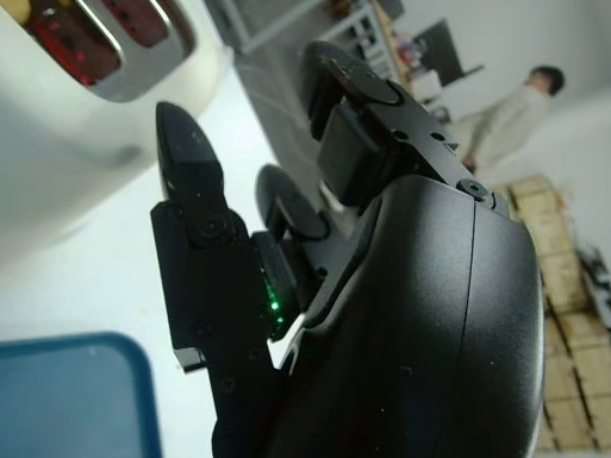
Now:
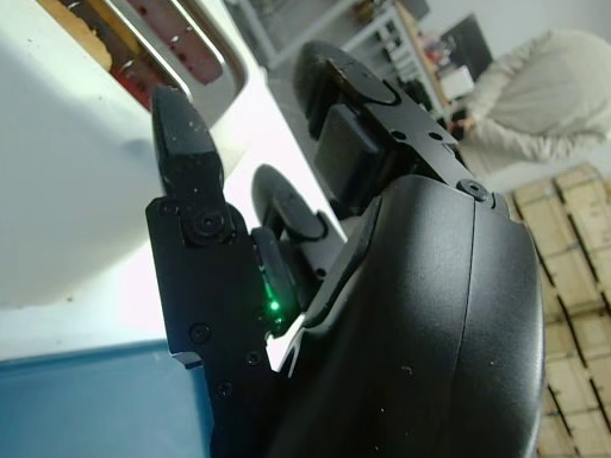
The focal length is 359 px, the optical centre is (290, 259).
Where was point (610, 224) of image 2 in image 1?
[558, 232]
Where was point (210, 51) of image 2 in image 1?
[154, 11]
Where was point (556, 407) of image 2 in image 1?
hidden
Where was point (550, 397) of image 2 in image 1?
hidden
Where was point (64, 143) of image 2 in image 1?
out of view
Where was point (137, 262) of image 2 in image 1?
[75, 246]
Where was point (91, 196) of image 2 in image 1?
out of view
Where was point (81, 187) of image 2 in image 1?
out of view
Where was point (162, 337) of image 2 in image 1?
[100, 329]
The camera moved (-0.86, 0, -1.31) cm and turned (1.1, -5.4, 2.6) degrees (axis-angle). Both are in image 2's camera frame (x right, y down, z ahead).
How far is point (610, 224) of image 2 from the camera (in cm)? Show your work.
In image 1: (558, 232)
Lens distortion: small
With the camera's turn undone = (558, 232) rotated by (-1.1, 5.4, -2.6) degrees = (613, 223)
Shift in x = 613 - 610 = 3 px, too small to triangulate
Depth: about 229.2 cm
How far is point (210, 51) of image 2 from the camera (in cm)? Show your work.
In image 1: (154, 11)
Lens distortion: small
With the camera's turn undone = (154, 11) rotated by (-1.1, 5.4, -2.6) degrees = (183, 34)
Shift in x = 183 - 210 = -27 px
Pixels from centre = 183 - 290 = -107 px
Depth = (focal length * move right - pixels from centre * move ahead) / shift = (359 * (-0.86) - (-107) * (-1.31)) / (-27) = (-308.74 - 140.17) / (-27) = -448.91 / (-27) = 16.6 cm
